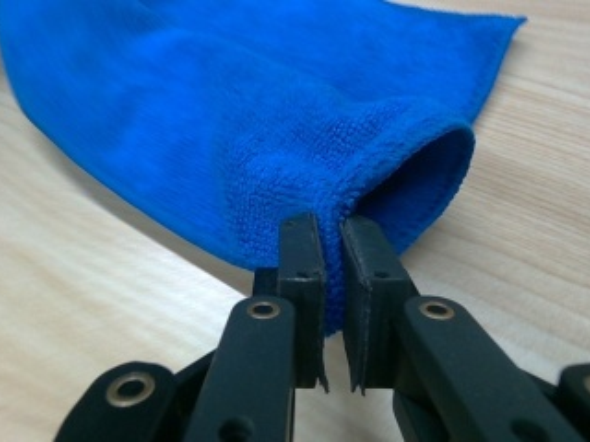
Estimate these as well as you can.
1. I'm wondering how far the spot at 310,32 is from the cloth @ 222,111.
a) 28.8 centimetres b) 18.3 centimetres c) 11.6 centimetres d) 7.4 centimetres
d) 7.4 centimetres
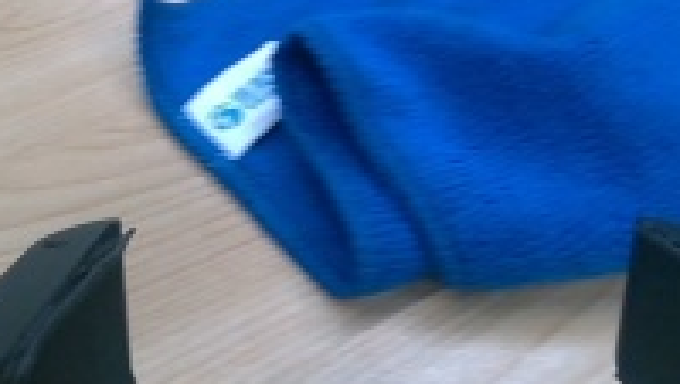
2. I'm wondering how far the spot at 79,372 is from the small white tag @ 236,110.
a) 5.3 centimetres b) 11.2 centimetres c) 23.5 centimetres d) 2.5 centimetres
b) 11.2 centimetres
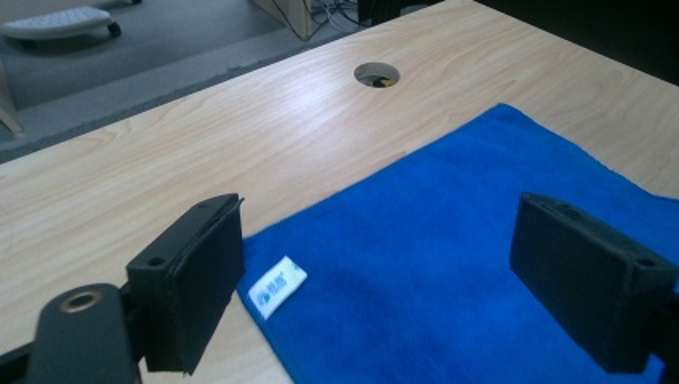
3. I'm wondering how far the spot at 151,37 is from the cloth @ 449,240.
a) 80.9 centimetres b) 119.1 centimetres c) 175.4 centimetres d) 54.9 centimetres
c) 175.4 centimetres
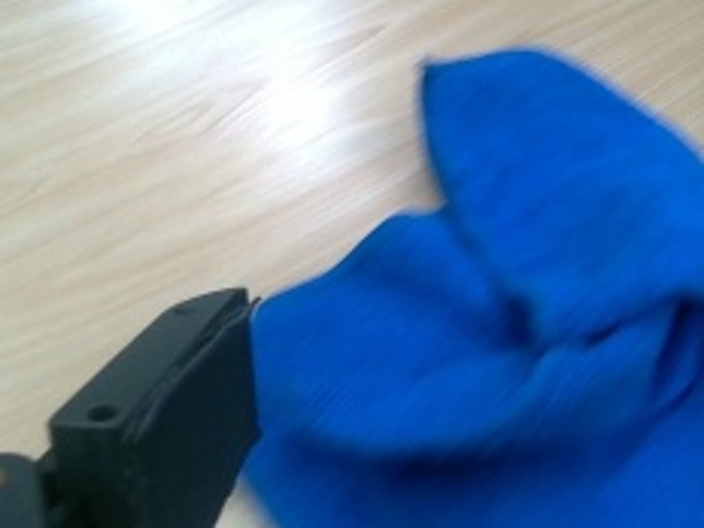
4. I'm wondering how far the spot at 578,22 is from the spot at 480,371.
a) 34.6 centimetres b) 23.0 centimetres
b) 23.0 centimetres
